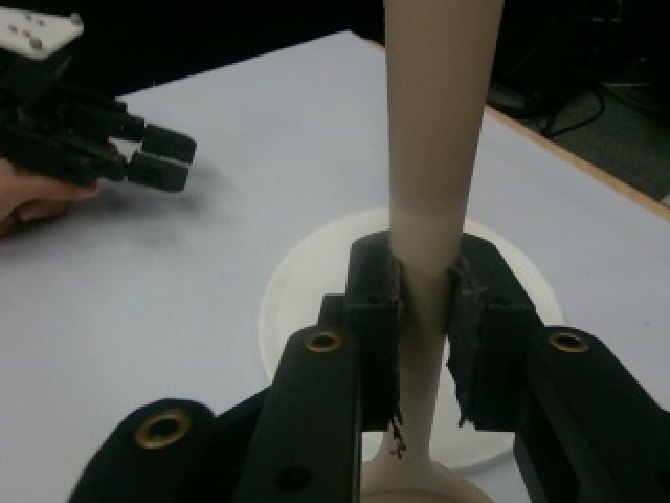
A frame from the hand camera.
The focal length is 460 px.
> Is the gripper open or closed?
The near gripper is closed around a pale handle.
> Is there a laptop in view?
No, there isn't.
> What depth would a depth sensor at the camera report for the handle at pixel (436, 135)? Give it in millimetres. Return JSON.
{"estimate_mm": 69}
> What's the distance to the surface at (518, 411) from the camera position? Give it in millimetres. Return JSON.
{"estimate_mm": 77}
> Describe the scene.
A dark gripper holds a long, pale beige handle upright above a round white plate on a white tabletop. Another dark robot gripper is at the left, with part of a person's hand beside it. The background is dark, with some cables beyond the table's edge.
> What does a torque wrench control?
How tightly a fastener is turned.
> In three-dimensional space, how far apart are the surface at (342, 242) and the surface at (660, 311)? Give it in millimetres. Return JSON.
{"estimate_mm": 244}
